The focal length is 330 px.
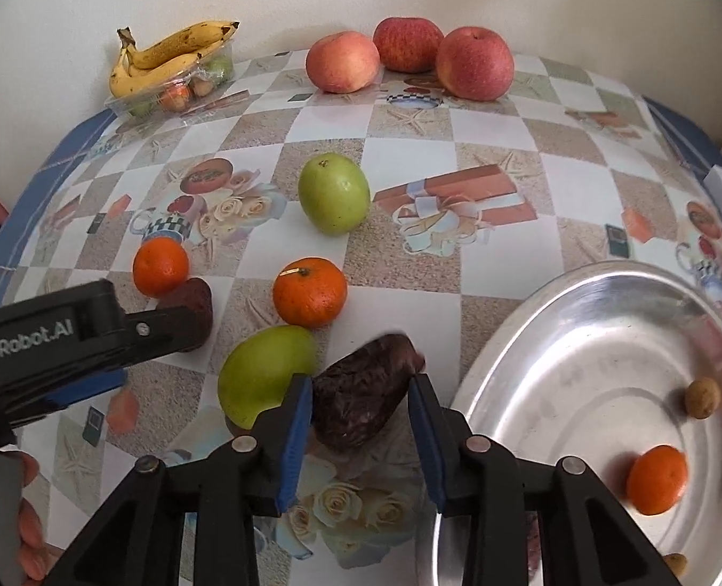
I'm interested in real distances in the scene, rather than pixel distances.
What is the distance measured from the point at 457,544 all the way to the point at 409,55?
1.285 ft

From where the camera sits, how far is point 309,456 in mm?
139

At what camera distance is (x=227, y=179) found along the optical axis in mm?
235

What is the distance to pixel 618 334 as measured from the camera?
143 millimetres

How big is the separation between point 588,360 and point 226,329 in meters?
0.202

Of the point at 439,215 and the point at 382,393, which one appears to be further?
the point at 439,215

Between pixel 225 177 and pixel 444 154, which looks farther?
pixel 225 177

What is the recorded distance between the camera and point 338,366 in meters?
0.132

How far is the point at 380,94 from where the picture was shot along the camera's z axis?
27.6cm

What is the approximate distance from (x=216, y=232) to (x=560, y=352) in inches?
8.90

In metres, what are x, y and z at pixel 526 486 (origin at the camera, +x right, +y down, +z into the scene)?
(0.042, 0.049, 0.065)

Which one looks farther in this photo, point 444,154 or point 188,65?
point 188,65

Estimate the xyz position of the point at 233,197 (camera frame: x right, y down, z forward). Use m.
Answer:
(-0.095, -0.072, 0.225)

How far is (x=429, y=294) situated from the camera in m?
0.172

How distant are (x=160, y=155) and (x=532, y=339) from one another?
36.0 cm

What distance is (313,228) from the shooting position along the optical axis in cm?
20.2

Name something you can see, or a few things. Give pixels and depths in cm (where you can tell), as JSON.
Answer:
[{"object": "worktop", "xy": [492, 275], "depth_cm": 17.3}, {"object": "dark avocado", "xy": [359, 395], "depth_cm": 12.2}, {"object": "small brown fruit", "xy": [703, 397]}, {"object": "green fruit", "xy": [266, 376], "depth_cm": 12.7}, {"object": "steel tray", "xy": [599, 280], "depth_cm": 13.1}]

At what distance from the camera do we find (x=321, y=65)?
0.251 metres
